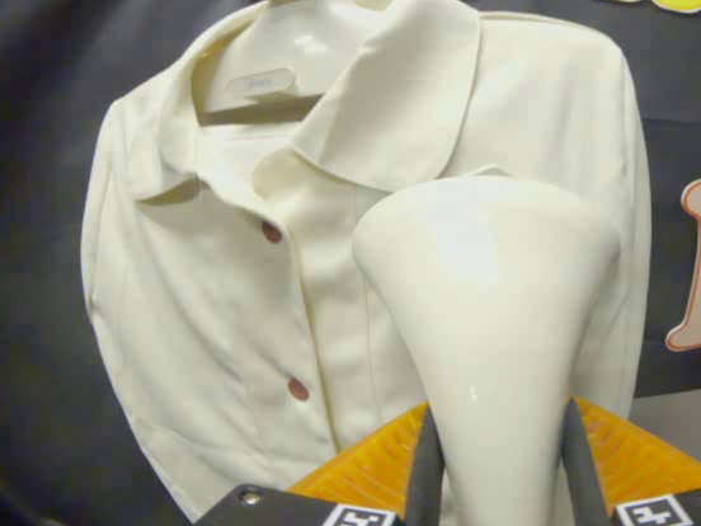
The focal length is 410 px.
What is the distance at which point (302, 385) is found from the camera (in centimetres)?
21.1

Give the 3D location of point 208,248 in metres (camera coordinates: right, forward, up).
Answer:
(-0.086, 0.232, 0.007)

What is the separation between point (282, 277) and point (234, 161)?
75 mm

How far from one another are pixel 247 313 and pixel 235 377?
0.051m

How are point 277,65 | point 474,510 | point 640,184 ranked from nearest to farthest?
point 474,510 → point 640,184 → point 277,65

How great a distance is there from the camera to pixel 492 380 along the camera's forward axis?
0.110m

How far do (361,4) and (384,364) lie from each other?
0.226 metres

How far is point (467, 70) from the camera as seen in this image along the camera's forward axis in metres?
0.169

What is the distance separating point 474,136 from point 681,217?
0.447 meters

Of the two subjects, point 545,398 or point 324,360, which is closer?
point 545,398

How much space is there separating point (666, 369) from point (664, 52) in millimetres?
555

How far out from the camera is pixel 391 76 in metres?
0.173

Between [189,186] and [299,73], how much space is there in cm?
9.5

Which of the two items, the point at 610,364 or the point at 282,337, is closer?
the point at 610,364

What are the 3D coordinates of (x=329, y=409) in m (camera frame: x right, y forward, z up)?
(-0.017, 0.208, -0.088)

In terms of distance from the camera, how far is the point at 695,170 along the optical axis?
38.4cm

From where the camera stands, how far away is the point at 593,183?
6.13 inches

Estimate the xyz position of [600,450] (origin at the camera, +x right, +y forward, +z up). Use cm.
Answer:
(6.1, 8.6, -6.2)

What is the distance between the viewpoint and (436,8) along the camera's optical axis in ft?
0.555

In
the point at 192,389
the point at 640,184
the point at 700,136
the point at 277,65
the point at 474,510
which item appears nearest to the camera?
the point at 474,510

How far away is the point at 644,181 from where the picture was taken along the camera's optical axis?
0.535 feet

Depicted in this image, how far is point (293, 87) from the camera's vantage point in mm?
201
